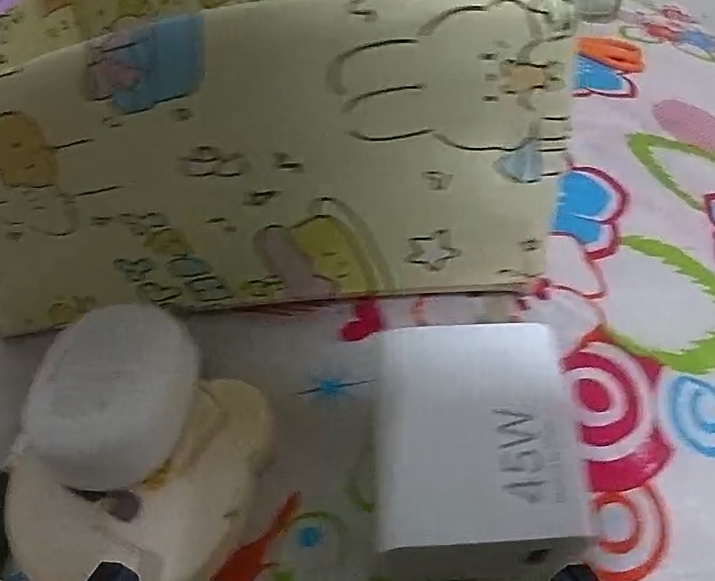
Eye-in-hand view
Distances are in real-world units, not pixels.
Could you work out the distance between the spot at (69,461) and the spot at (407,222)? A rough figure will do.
Measured in 3D, the distance from the spot at (69,461) to the spot at (407,222) is 0.11m.
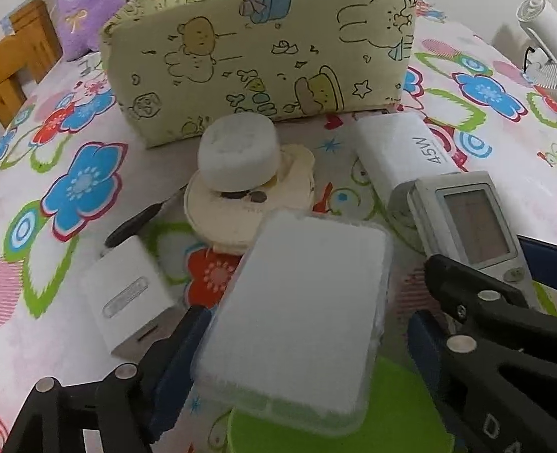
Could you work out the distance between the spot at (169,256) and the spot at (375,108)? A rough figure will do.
Measured in 3D, the distance from the spot at (169,256) to the spot at (375,108) is 0.18m.
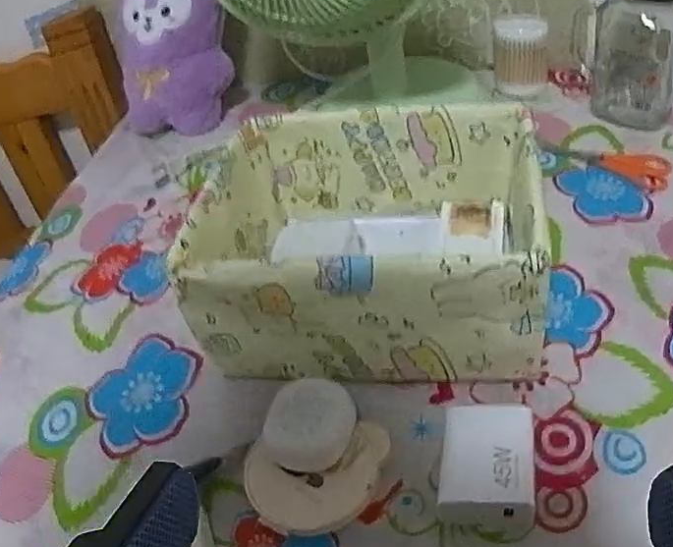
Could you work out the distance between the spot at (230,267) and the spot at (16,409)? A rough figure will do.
Measured in 3D, the distance from the spot at (230,267) to the spot at (16,409) is 0.23m.
